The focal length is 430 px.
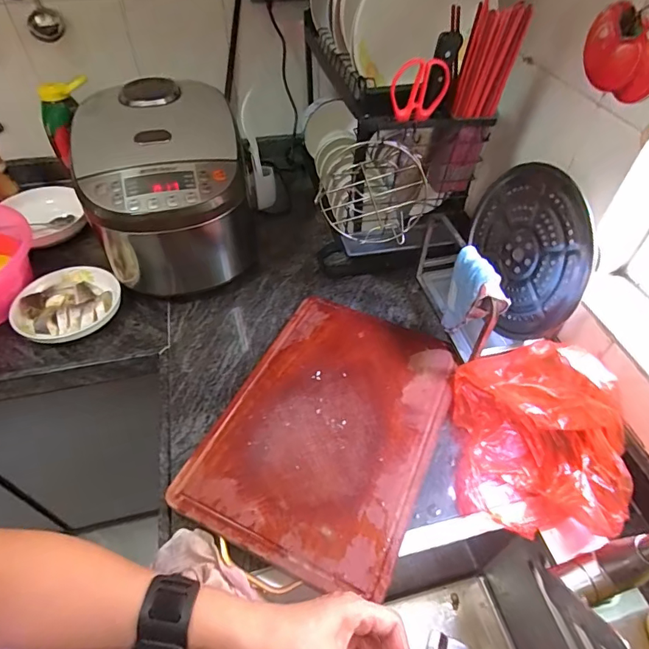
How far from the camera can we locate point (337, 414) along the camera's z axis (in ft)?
1.970

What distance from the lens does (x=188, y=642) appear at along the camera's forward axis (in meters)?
0.305

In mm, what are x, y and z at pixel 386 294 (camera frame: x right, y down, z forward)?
(114, -54, 799)

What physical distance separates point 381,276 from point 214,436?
1.426 feet

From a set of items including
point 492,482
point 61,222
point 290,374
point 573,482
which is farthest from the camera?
point 61,222

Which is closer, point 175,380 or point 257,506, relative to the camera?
point 257,506

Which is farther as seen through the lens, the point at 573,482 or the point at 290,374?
the point at 290,374

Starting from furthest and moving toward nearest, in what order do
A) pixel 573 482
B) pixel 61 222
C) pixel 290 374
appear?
1. pixel 61 222
2. pixel 290 374
3. pixel 573 482

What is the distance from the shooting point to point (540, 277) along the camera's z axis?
605 mm

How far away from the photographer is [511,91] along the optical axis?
69.4 cm

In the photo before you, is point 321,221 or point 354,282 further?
point 321,221

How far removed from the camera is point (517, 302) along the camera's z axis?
65.8 cm

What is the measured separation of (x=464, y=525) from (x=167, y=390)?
44.9 centimetres

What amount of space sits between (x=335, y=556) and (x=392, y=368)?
0.898 ft

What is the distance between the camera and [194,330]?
2.402 feet

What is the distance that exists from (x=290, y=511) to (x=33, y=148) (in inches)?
39.39

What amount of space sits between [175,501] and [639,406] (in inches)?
22.95

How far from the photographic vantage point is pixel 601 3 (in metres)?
0.532

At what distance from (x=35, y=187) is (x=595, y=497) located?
1.176 meters

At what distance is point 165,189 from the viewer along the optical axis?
64.2 centimetres

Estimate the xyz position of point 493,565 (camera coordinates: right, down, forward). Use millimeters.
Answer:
(261, 371, 669)

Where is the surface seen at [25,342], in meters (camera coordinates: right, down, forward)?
(-0.482, 0.029, 0.701)

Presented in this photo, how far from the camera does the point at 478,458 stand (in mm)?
576
